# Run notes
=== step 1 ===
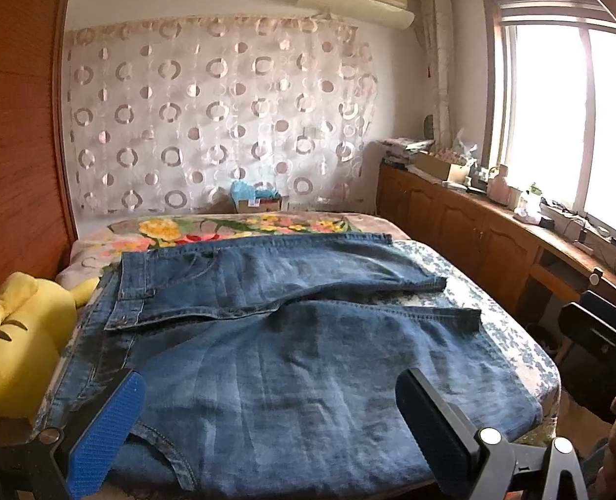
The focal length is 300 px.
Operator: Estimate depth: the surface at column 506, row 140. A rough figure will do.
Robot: Estimated at 66 in.
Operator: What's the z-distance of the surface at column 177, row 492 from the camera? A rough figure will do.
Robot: Its depth is about 6 in.
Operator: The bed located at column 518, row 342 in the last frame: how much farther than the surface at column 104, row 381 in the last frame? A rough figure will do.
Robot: About 6 in.
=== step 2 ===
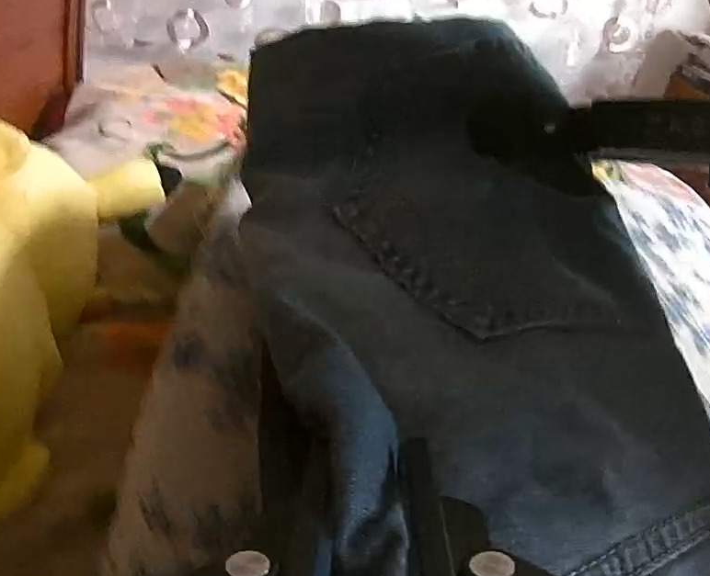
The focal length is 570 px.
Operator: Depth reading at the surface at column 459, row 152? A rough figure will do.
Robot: 8 in from the camera.
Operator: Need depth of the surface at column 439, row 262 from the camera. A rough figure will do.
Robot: 7 in or so.
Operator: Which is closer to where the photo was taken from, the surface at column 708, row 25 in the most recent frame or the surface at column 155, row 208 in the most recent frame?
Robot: the surface at column 155, row 208 in the most recent frame
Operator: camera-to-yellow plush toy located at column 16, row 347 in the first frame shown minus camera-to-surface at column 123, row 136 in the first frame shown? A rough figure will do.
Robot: -55 in, approximately.
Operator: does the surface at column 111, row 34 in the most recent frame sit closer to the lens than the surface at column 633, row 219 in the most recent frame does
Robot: Nope
